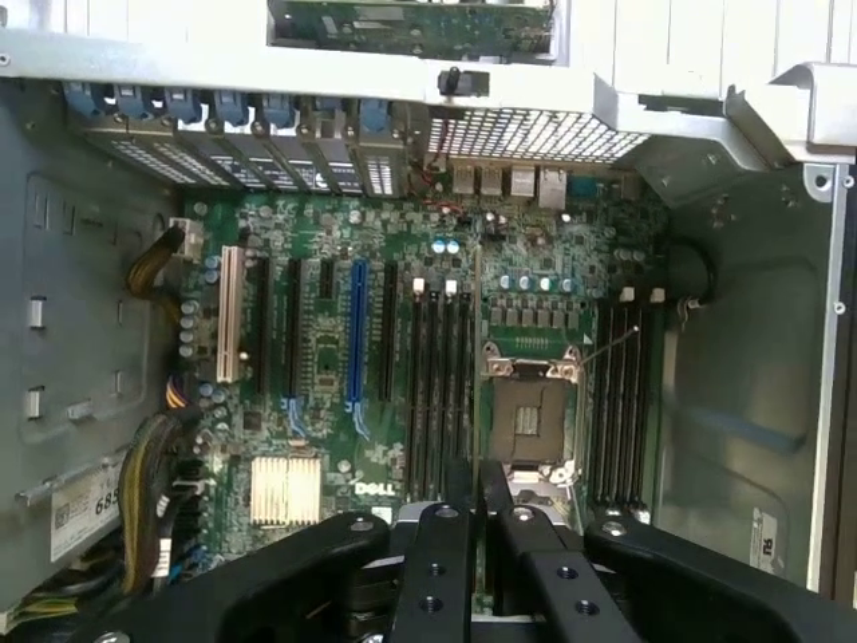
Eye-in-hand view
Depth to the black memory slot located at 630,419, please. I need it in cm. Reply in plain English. 35.9 centimeters from the camera.
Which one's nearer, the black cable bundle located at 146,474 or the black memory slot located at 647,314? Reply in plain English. The black cable bundle is nearer the lens.
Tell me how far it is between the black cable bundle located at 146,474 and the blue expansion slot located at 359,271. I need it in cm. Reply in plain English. Roughly 16.7 centimeters in a straight line.
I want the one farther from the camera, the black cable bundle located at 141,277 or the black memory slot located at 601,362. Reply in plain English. The black memory slot sits farther back.
